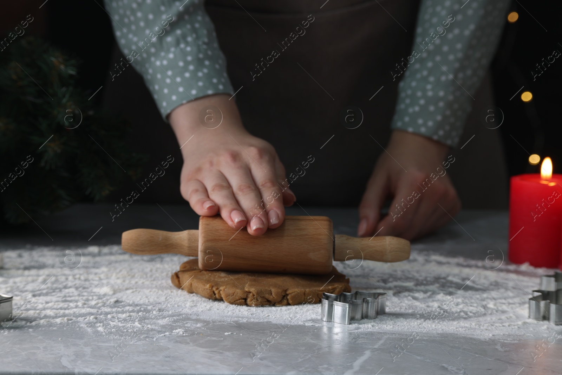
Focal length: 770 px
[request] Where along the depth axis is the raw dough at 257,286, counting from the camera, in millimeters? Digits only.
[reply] 629
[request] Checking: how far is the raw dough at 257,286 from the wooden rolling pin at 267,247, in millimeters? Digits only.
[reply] 34
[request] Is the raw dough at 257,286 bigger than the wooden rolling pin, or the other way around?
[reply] wooden rolling pin
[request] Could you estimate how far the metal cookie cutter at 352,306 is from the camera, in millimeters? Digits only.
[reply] 600
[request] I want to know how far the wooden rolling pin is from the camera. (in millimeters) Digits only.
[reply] 641
